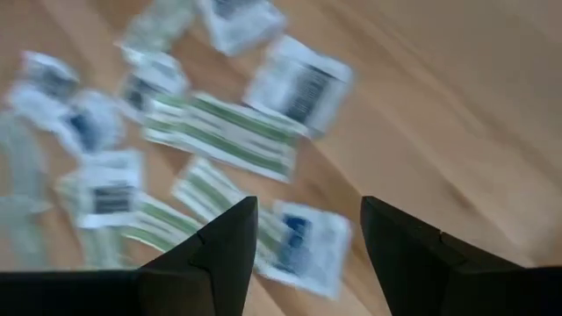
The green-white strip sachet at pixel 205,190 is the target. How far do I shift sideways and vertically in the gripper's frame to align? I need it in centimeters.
6.7 cm to the left; 3.5 cm down

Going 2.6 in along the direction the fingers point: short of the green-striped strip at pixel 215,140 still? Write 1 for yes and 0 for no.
1

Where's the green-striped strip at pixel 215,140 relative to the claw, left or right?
left

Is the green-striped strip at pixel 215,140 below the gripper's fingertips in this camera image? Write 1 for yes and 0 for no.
0

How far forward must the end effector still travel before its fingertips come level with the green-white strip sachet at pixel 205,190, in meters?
around 0.081 m

